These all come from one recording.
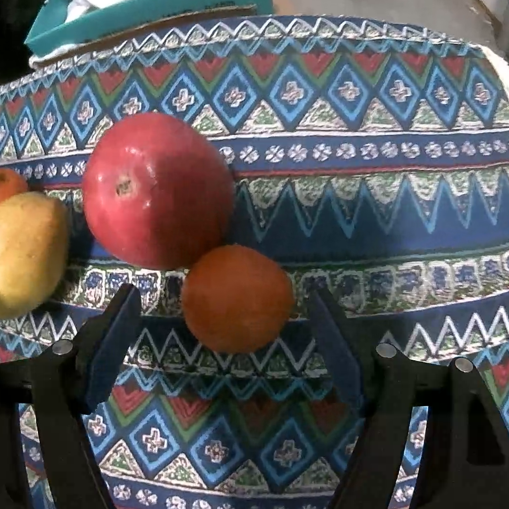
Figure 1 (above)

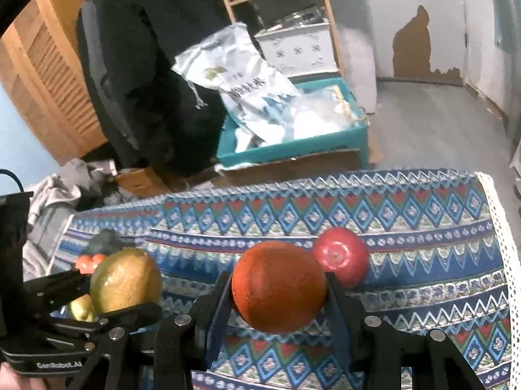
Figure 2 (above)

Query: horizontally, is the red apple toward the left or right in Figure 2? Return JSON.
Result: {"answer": "right"}
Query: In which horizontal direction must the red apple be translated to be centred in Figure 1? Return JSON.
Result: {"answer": "right"}
